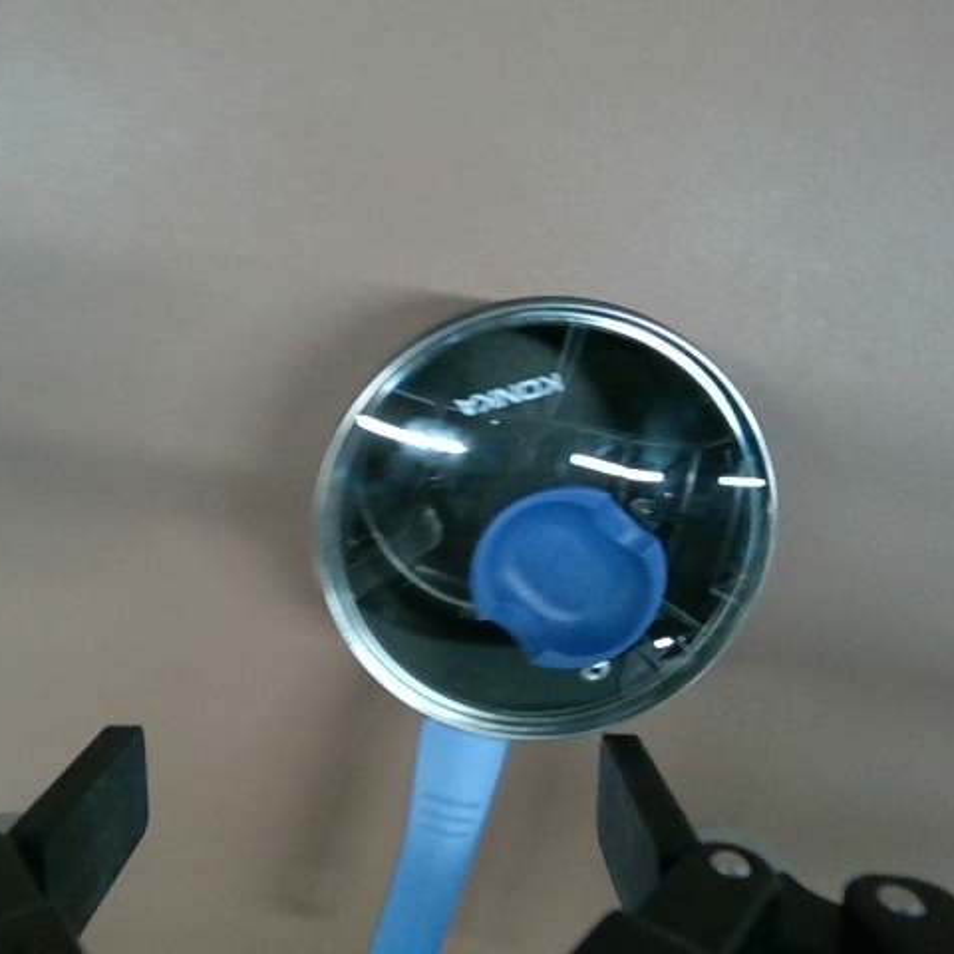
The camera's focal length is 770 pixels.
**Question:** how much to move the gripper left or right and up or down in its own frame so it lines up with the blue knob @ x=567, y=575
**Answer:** Right: 5.6 cm and up: 2.7 cm.

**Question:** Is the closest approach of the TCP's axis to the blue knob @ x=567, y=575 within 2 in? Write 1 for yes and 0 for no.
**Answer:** 0

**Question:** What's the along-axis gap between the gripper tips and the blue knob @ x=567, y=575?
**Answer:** Approx. 8.2 cm.

